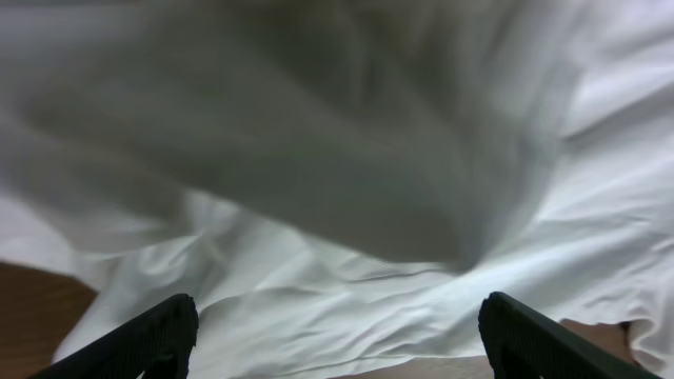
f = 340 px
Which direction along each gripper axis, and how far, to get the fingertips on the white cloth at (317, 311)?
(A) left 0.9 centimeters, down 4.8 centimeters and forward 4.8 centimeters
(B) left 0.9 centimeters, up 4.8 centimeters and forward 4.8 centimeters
(A)
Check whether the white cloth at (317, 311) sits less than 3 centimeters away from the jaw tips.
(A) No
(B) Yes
(A)
